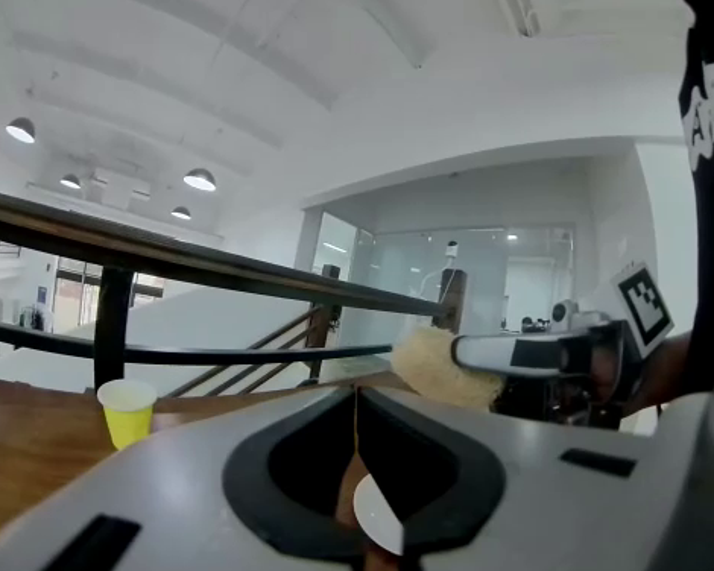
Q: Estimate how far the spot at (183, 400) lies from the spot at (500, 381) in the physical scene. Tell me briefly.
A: Best guess: 0.5 metres.
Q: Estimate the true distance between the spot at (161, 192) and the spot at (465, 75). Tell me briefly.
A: That's roughly 6.1 metres.
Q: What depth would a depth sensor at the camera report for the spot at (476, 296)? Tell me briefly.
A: 3.1 metres or so.
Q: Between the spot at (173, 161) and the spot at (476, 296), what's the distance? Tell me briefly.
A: Close to 6.1 metres.
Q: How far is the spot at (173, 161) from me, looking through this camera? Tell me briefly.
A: The spot at (173, 161) sits about 3.5 metres away.
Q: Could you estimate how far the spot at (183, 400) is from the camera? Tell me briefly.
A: 0.3 metres.
